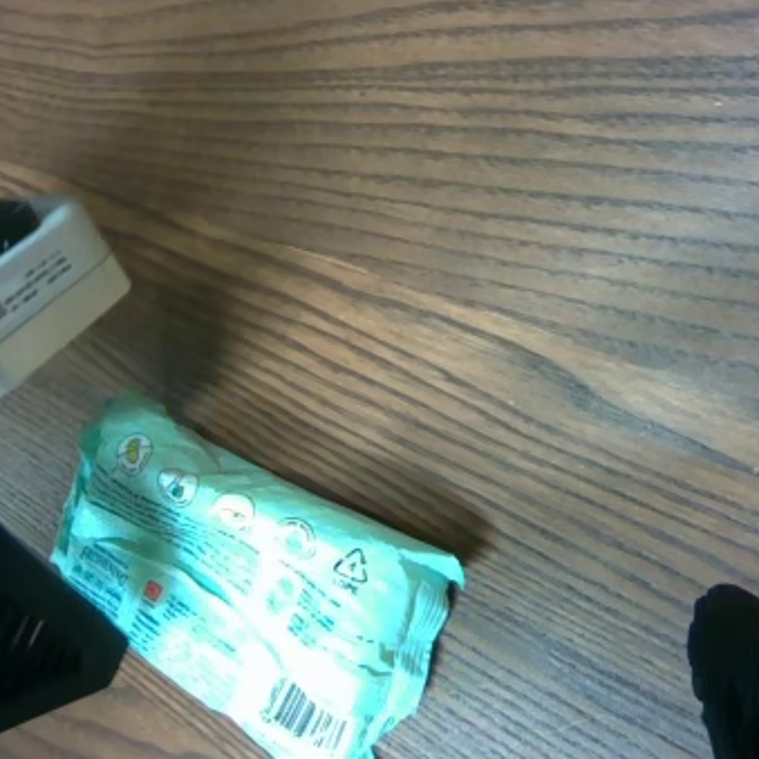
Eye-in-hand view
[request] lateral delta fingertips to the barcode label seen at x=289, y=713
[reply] left: 1.5 cm
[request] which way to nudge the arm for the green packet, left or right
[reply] left
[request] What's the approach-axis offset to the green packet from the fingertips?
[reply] roughly 7.8 cm
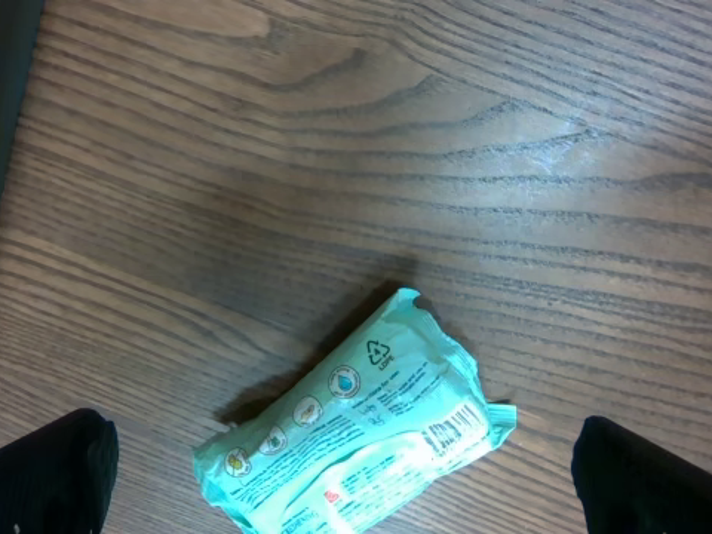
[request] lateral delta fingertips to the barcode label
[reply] right: 5.0 cm
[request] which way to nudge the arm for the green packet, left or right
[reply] right
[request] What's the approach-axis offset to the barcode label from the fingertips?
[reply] roughly 7.7 cm
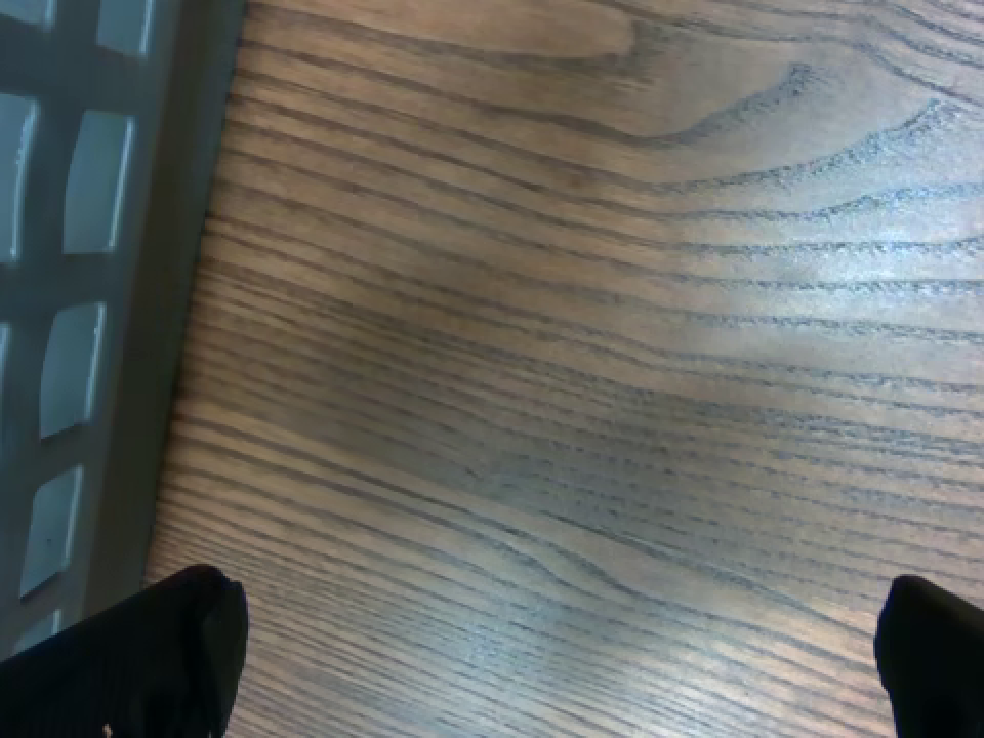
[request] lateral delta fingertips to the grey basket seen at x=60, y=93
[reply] left: 7.9 cm
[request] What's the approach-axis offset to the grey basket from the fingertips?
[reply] roughly 4.5 cm
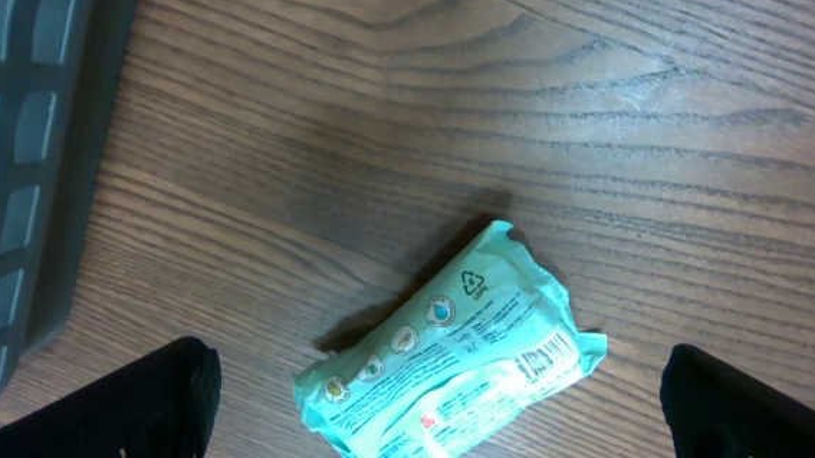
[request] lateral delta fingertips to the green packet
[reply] right: 1.9 cm
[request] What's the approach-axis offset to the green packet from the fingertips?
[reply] roughly 7.6 cm
